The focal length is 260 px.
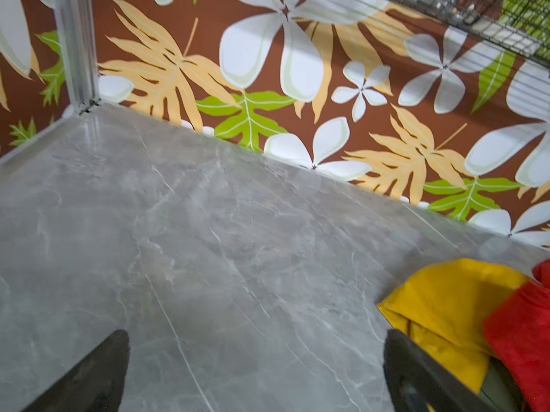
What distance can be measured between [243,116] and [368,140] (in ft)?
0.82

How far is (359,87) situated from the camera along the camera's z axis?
1.519 ft

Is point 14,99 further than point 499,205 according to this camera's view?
No

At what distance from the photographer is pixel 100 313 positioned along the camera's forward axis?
0.756 ft

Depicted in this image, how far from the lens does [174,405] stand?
8.15 inches

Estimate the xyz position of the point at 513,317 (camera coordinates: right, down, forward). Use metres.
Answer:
(0.239, 0.105, 0.283)

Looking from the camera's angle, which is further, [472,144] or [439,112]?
[472,144]

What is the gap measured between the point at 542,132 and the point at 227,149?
0.57 metres

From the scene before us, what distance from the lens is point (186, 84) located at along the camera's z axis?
1.528 ft

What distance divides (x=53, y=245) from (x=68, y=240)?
0.01m

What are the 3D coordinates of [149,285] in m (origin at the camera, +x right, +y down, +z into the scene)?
(-0.133, 0.078, 0.263)

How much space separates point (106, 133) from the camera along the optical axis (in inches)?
15.56

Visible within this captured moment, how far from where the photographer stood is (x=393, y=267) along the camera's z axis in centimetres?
41.8

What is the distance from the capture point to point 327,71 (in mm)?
447

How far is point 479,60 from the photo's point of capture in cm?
43.1

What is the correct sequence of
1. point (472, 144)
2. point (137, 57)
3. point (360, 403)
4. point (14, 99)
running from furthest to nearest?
point (472, 144) → point (137, 57) → point (14, 99) → point (360, 403)

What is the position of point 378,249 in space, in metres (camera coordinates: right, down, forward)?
(0.166, 0.065, 0.436)

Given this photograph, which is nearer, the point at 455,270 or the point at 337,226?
the point at 455,270

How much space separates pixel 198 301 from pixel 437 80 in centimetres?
49.3

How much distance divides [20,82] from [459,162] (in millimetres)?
768

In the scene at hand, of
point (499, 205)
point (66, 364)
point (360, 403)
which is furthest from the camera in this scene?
point (499, 205)

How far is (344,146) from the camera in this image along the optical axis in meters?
0.54

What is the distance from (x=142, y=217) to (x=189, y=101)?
265 millimetres
